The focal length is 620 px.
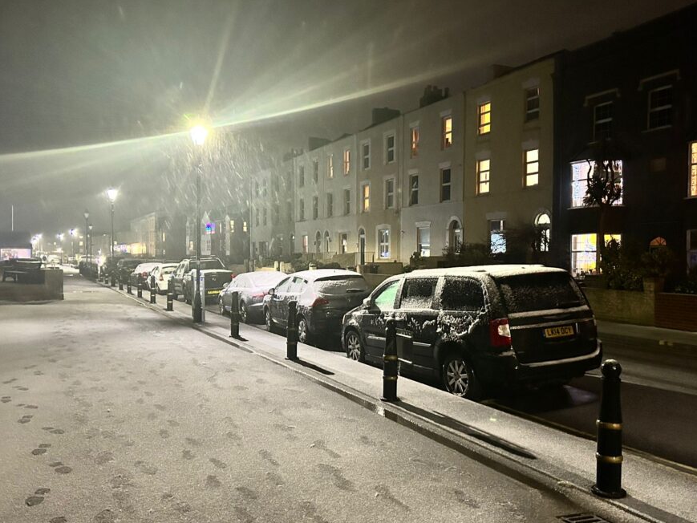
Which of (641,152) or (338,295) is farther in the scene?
(641,152)

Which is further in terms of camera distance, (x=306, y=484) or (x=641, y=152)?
(x=641, y=152)

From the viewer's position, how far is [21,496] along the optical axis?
4985 millimetres

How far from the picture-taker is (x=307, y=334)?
14285 mm

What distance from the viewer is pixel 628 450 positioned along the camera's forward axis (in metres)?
6.17

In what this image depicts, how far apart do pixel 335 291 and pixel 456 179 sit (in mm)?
20709

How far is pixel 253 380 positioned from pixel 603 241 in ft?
61.2

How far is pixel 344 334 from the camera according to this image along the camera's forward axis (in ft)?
39.0

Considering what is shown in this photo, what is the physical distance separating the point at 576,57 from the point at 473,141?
6924 millimetres

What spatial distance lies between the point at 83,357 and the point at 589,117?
2182cm

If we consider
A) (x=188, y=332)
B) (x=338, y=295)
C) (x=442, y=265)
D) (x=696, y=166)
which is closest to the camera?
(x=338, y=295)

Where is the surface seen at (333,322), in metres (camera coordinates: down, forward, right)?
(1.37, 13.77, -0.34)

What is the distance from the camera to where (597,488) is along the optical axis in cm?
492

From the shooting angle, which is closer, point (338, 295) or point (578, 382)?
point (578, 382)

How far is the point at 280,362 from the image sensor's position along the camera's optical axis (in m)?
11.4

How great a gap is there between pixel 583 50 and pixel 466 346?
22.0 metres

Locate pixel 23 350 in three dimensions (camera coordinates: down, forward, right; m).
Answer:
(1.88, 13.09, -6.88)

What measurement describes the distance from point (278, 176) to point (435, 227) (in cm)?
2628

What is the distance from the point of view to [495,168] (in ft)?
99.8

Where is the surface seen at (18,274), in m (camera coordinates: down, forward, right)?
(0.71, 32.99, -17.53)

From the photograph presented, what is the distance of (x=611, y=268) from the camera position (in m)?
19.8

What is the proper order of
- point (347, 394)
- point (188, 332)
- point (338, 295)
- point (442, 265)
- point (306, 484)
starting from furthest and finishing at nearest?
1. point (442, 265)
2. point (188, 332)
3. point (338, 295)
4. point (347, 394)
5. point (306, 484)

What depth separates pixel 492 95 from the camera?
30.6 meters
